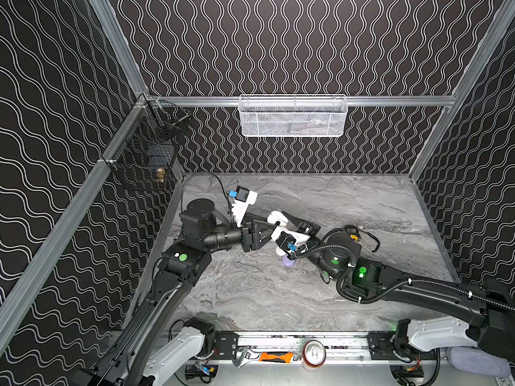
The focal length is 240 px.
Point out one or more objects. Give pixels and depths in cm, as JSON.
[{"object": "brass object in basket", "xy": [159, 172], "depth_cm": 82.5}]
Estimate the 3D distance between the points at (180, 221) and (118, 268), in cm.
29.7
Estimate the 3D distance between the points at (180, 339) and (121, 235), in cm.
43.6
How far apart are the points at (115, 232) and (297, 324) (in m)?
0.669
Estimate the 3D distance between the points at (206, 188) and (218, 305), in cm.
56.5
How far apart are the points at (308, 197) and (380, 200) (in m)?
0.333
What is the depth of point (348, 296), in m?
0.528
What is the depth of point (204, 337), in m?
0.645
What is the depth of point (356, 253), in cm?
48.6
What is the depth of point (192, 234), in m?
0.512
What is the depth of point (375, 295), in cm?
50.7
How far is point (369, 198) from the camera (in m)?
1.151
